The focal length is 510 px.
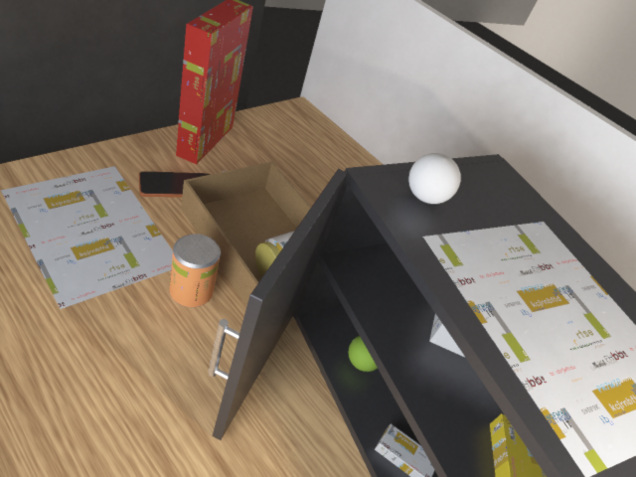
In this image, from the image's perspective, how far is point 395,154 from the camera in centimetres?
127.6

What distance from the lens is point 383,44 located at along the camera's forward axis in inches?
46.86

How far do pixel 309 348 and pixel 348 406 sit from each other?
12.2cm

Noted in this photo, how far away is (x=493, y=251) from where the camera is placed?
25.24 inches

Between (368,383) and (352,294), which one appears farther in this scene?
(368,383)

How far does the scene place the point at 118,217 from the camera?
961mm

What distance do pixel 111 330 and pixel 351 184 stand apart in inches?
17.38

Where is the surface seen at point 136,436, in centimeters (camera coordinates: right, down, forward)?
(-24.8, 27.1, 69.8)

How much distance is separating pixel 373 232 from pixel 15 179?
2.241ft

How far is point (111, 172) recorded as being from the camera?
103.9 centimetres

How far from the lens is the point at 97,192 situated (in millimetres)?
992

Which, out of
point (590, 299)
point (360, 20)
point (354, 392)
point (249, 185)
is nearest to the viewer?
point (590, 299)

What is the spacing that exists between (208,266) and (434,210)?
1.176 feet

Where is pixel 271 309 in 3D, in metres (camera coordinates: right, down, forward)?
(-0.053, 0.082, 0.589)

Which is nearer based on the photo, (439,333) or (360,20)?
(439,333)

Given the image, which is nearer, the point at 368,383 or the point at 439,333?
the point at 439,333

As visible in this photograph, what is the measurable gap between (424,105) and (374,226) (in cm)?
49.5

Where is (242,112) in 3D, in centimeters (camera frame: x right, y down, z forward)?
(-19.3, -32.3, 131.3)

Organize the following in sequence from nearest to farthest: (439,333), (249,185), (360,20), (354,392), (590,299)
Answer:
(590,299) → (439,333) → (354,392) → (249,185) → (360,20)

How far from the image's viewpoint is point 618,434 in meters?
0.494

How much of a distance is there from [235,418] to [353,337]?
0.813ft

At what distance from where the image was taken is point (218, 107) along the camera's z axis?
1.103m

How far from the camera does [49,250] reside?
86.9cm
